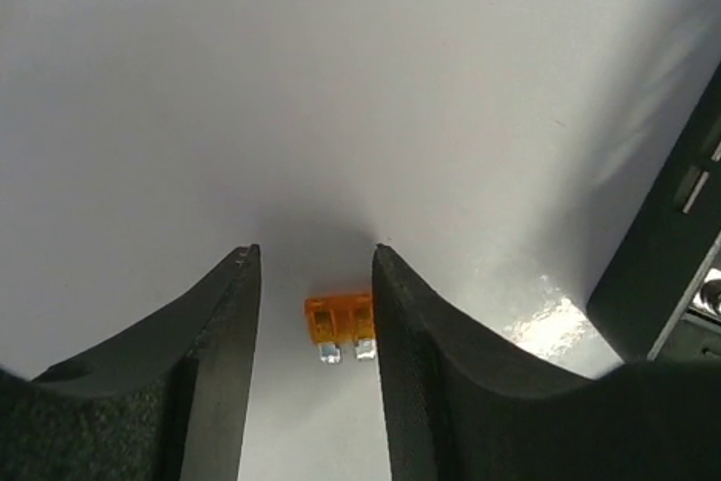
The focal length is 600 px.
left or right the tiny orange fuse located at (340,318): right
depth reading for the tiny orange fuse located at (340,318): 6.0 in
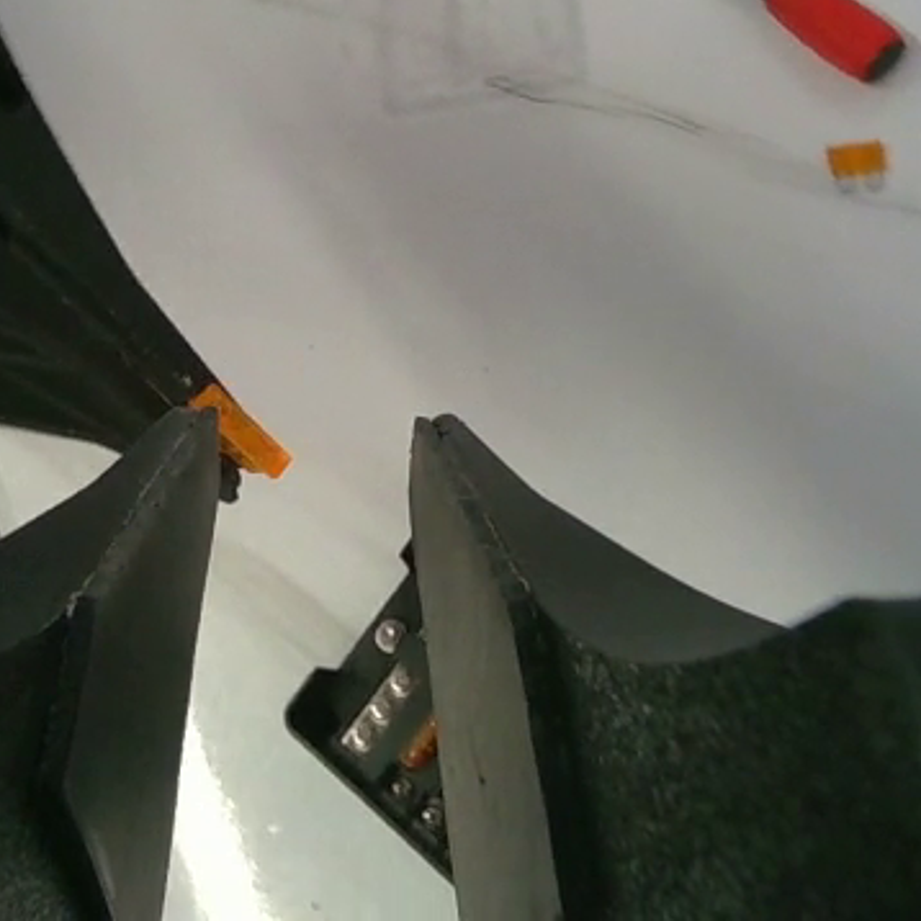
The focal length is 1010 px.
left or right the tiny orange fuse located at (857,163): right
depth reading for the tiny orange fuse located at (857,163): 14.6 in
